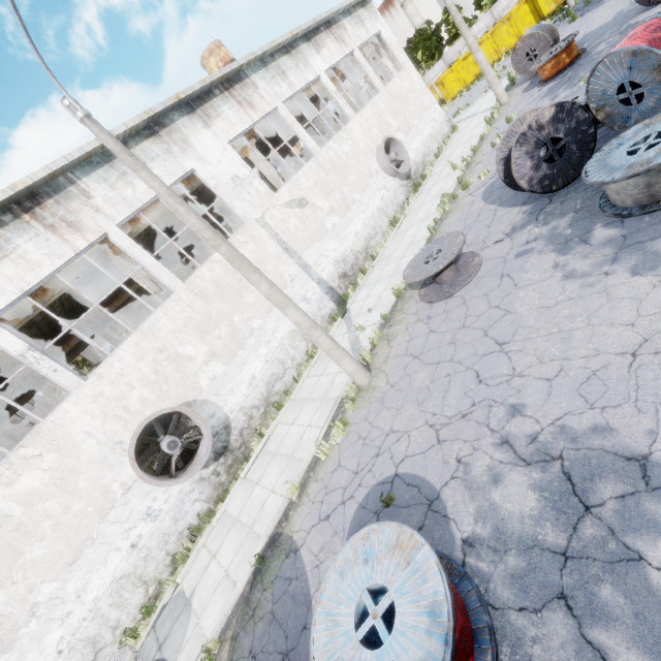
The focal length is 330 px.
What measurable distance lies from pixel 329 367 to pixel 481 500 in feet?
23.9

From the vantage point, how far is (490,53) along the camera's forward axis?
1211 inches

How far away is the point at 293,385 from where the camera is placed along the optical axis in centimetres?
1287

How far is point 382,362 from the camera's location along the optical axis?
9414 mm

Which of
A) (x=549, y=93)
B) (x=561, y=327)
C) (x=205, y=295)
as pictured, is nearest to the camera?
(x=561, y=327)

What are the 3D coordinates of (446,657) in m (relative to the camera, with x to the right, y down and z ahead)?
(1.12, 3.14, 3.17)

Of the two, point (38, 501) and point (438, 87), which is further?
point (438, 87)

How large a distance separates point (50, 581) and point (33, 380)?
54.4ft

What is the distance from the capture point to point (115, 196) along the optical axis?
34.6 ft

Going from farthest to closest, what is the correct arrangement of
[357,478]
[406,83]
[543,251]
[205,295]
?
[406,83] > [205,295] > [543,251] > [357,478]

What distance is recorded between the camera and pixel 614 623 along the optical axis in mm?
3182

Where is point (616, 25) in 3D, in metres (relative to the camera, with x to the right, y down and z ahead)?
(12.78, -13.66, 14.79)

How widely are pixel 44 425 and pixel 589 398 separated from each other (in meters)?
11.9

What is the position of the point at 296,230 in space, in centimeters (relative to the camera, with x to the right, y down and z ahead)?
(-146, -434, 1441)

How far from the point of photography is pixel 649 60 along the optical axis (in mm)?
6875

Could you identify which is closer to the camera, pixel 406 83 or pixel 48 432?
pixel 48 432

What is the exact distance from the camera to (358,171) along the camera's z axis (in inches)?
686

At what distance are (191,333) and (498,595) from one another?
33.7ft

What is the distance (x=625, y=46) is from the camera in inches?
277

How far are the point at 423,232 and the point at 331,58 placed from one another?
11.8 metres

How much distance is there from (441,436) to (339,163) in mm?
14886

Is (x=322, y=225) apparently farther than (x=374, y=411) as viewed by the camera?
Yes

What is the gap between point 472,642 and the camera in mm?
3750
